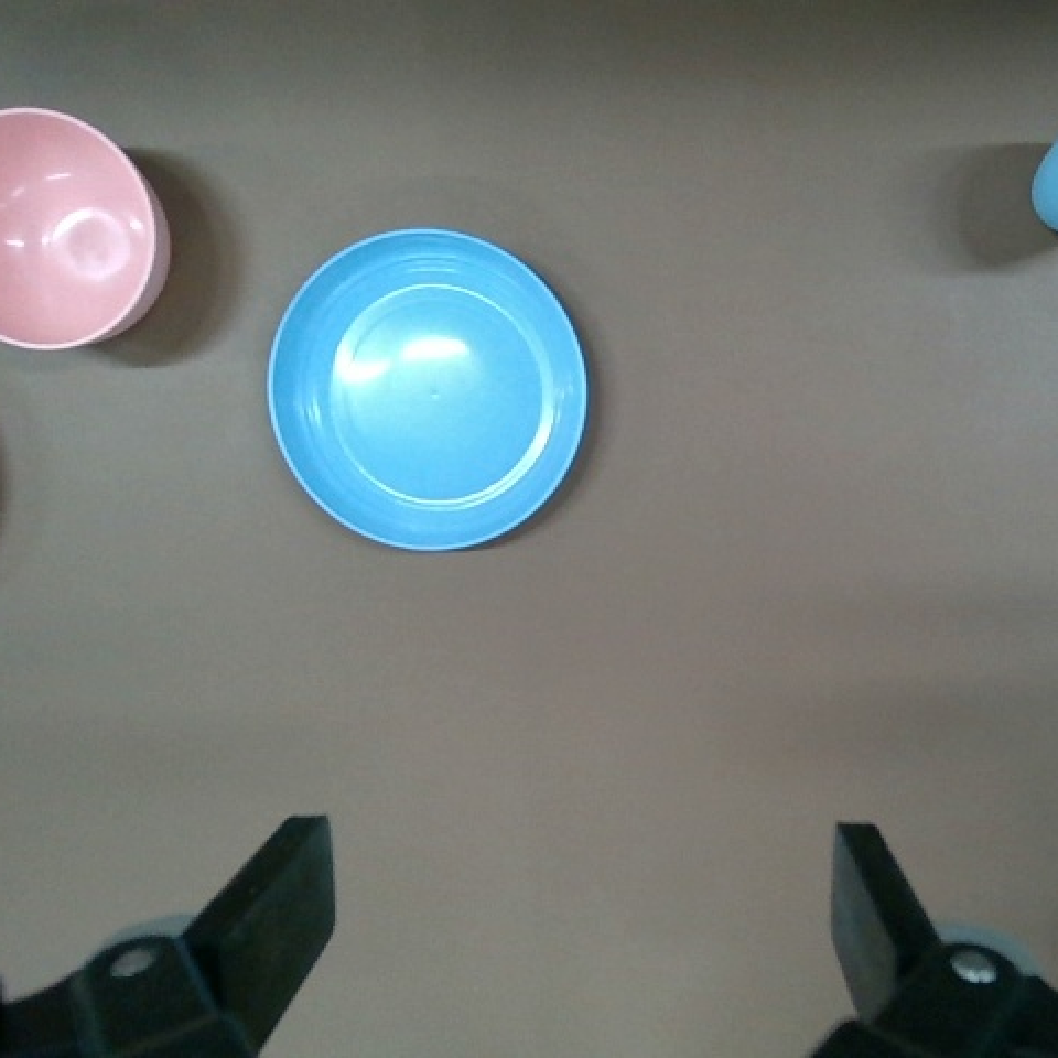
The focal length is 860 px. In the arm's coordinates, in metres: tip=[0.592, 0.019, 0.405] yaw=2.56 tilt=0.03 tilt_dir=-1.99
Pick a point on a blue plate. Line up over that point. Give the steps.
Blue plate: pixel (428, 380)
Spot straight below the gripper: (628, 568)
Error right in the image ≈ -0.126 m
Error up in the image ≈ 0.124 m
Image right, in the arm's axes = (cos(yaw), sin(yaw)) = (cos(2.56), sin(2.56)) = (-0.836, 0.549)
Image up, in the arm's axes = (-sin(yaw), cos(yaw)) = (-0.549, -0.836)
Move = error right × image right + error up × image up = -0.126 × (-0.836, 0.549) + 0.124 × (-0.549, -0.836) = (0.037, -0.173) m
Target = tip + move = (0.592, 0.019) + (0.037, -0.173) = (0.629, -0.154) m
Distance to move = √(0.037² + (-0.173)²) = 0.177 m
Lined up already (within 0.02 m)? 0.177 ≥ 0.02, so no
